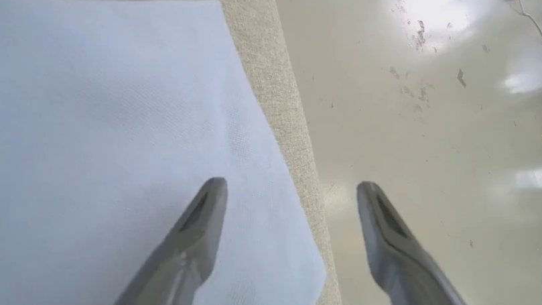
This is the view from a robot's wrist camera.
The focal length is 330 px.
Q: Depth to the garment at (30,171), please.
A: Estimated at 11.2 centimetres.
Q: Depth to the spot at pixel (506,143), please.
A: Estimated at 110.9 centimetres.
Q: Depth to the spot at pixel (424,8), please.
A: Estimated at 100.0 centimetres.
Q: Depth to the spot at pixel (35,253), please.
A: Estimated at 10.8 centimetres.
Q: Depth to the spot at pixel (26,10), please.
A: Estimated at 12.1 centimetres.
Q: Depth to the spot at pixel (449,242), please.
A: Estimated at 86.1 centimetres.
